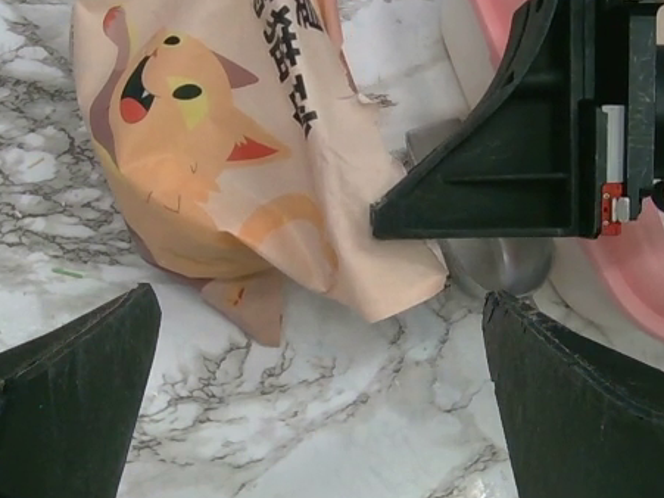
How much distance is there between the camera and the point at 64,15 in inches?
15.30

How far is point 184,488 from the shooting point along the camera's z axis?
0.323 meters

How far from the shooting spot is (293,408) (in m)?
0.354

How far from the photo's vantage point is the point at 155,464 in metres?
0.322

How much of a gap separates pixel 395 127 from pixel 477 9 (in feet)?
0.335

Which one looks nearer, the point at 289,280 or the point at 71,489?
the point at 71,489

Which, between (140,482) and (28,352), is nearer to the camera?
(28,352)

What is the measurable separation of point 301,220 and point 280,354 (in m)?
0.120

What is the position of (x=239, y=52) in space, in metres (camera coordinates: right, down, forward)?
(-0.044, -0.094, 0.272)

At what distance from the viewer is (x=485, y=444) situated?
1.257 ft

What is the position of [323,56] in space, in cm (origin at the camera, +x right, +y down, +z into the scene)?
(-0.4, -8.6, 25.7)

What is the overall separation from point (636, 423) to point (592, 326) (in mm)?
400

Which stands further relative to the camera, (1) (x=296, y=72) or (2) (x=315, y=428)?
(2) (x=315, y=428)

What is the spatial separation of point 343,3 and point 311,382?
302mm

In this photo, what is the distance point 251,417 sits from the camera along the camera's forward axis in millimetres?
345

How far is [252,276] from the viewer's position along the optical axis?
1.069 ft

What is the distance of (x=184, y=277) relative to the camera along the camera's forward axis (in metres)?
0.358

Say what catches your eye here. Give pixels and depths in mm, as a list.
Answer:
- bag (336, 240): 250 mm
- cartoon cat (214, 115): 278 mm
